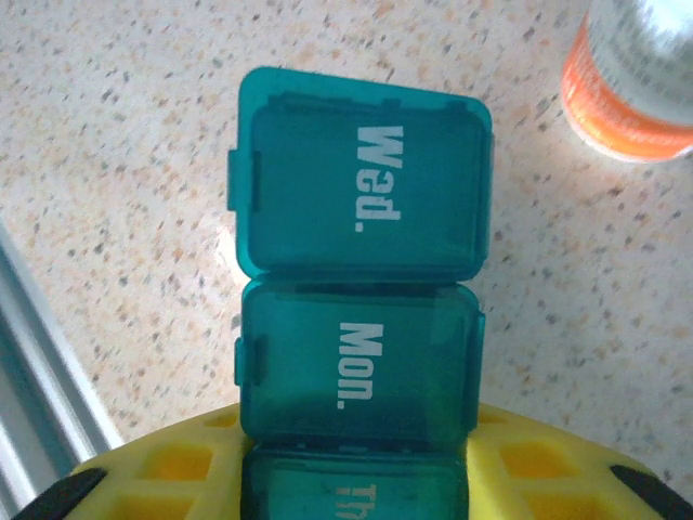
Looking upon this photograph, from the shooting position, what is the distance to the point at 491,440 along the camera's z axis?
0.070 metres

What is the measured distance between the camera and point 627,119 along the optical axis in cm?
9.4

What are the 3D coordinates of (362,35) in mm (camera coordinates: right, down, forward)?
(4, -72, 133)

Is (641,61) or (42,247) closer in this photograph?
(641,61)

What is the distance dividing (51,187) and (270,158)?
140 mm

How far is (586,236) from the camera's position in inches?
4.49

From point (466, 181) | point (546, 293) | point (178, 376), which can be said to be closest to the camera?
point (466, 181)

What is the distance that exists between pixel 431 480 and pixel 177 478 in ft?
0.140

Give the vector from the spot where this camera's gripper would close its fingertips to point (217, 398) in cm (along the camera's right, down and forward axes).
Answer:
(-4.5, 0.9, 4.6)

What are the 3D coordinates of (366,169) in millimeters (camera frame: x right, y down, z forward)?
(3, -15, 65)

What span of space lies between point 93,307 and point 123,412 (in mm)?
39

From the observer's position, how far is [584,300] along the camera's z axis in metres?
0.114

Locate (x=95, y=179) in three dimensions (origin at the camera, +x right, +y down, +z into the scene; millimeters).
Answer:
(-94, -32, 156)

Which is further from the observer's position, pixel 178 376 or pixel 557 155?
pixel 178 376

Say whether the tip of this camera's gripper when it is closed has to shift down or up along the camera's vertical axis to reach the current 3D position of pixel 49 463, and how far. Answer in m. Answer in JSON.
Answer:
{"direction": "down", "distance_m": 0.040}

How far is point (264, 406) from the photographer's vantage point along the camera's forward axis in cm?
7.0

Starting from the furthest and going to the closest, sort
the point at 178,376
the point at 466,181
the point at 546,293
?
the point at 178,376 > the point at 546,293 > the point at 466,181

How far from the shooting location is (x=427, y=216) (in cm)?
6.6

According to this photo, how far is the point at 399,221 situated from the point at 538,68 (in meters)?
0.085

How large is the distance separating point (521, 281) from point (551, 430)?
0.052 metres

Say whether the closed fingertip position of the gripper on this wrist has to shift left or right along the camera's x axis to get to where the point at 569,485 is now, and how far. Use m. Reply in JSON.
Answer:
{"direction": "right", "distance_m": 0.029}

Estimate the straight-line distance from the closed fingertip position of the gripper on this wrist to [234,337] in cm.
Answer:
6.1

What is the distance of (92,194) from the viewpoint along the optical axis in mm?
156

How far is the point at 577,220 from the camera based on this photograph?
11.5cm

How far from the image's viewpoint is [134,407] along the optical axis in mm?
147

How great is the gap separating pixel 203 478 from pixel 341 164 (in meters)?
0.054

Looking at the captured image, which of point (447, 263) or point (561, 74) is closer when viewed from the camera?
point (447, 263)
